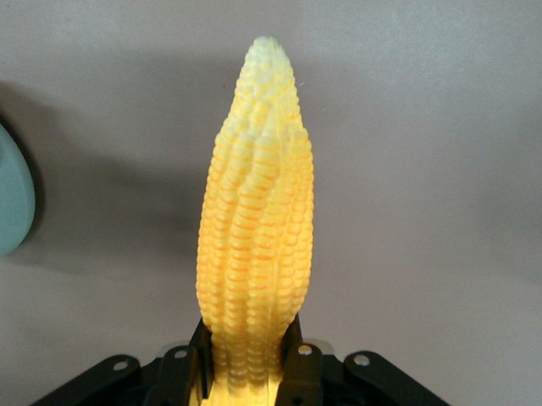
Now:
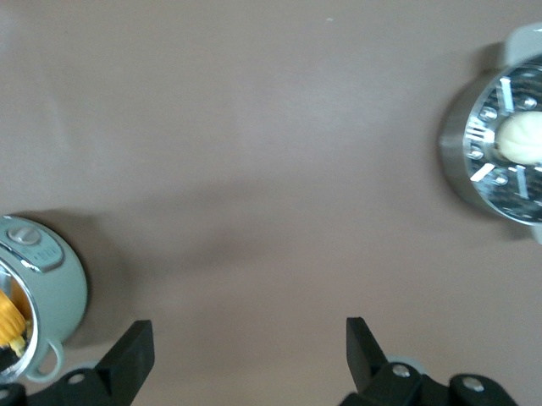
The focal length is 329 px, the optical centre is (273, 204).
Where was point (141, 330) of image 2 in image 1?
on the gripper
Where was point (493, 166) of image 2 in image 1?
out of view
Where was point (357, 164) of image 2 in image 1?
[459, 155]
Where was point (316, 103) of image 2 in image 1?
[440, 33]
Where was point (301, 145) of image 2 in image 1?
[386, 96]
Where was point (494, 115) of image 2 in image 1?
out of view
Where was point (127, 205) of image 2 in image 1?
[102, 107]
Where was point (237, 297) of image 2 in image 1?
hidden
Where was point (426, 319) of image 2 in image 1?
[449, 367]
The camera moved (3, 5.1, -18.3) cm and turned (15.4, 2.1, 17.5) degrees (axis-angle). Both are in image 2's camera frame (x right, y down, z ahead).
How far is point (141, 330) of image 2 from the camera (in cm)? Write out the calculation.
Same point in image 1: it moves with the camera, so can't triangulate
Estimated depth ~ 13.7 cm
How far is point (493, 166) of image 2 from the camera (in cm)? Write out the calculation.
Same point in image 1: out of view, so can't triangulate
Estimated depth ~ 51.7 cm
